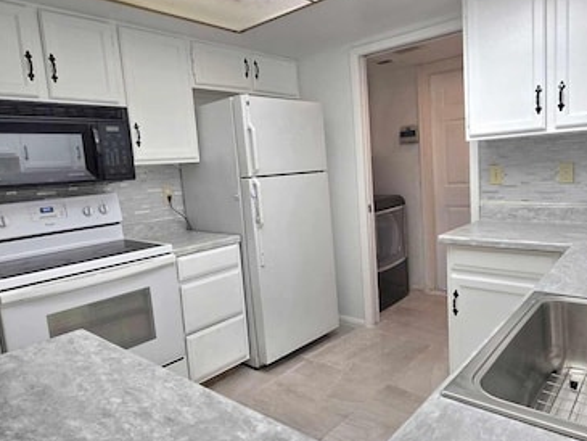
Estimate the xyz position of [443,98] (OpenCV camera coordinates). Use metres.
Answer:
(1.28, -1.03, 3.51)

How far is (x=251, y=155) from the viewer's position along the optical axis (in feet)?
8.08

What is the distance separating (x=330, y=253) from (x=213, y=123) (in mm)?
1163

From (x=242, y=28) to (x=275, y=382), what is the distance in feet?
6.62

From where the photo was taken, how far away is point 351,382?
237 centimetres

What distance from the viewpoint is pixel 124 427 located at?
66cm

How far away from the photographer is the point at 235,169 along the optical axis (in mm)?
2509

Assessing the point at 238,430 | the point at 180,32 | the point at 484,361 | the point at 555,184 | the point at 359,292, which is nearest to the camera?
the point at 238,430

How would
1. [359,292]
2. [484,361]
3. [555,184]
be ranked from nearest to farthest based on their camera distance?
[484,361] → [555,184] → [359,292]

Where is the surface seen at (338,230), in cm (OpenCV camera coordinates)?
(35, 8, 315)

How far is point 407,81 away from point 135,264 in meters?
2.79

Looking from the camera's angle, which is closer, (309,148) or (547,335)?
(547,335)

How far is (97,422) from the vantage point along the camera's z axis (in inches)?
26.8

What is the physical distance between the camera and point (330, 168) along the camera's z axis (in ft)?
10.2

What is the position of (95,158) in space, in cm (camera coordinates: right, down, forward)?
(-99, -32, 225)

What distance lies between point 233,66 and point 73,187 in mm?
1211

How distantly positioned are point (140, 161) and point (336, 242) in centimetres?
148

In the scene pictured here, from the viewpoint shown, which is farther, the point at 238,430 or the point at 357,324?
the point at 357,324

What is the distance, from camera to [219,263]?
2.48 meters

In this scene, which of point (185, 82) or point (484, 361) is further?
point (185, 82)

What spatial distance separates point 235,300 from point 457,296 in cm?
127

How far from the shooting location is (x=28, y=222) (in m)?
2.22

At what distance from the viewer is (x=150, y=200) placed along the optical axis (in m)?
2.75
